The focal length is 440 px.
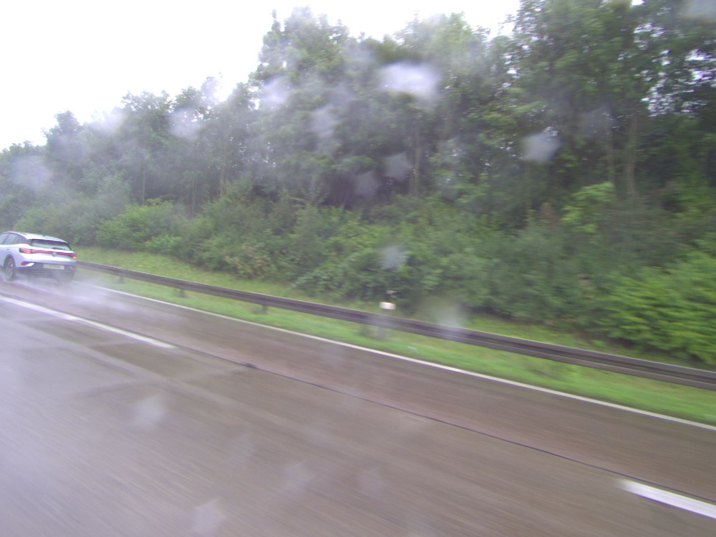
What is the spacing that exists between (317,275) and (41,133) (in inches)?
1304

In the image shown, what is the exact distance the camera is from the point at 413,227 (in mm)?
18597

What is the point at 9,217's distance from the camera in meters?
40.4

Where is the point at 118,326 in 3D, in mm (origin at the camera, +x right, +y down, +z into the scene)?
(-4907, 1148, 8926)

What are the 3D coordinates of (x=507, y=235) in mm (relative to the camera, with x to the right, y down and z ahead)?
(6491, -1383, 19353)

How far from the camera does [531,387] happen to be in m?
8.09

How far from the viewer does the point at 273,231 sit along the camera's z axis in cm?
2156

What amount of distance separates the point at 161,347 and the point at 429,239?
11582 millimetres

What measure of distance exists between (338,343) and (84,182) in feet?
109

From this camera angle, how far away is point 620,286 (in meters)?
12.7

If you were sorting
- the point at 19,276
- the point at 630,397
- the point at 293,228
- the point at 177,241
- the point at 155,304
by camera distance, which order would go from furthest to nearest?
the point at 177,241, the point at 293,228, the point at 19,276, the point at 155,304, the point at 630,397

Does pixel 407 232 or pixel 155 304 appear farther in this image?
pixel 407 232

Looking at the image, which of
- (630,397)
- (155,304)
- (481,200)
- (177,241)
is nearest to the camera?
(630,397)

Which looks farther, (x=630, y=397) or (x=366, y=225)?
(x=366, y=225)

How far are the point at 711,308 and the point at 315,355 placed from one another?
1026 centimetres

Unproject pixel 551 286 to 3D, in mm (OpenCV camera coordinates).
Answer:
(6096, 561, 14044)

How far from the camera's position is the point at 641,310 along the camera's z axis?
472 inches

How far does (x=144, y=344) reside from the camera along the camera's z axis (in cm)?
742

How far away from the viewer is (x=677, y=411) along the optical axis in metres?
7.33

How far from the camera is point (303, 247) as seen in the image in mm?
18595

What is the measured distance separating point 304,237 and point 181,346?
1193 centimetres

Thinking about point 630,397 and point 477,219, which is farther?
point 477,219

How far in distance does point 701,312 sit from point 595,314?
241 cm
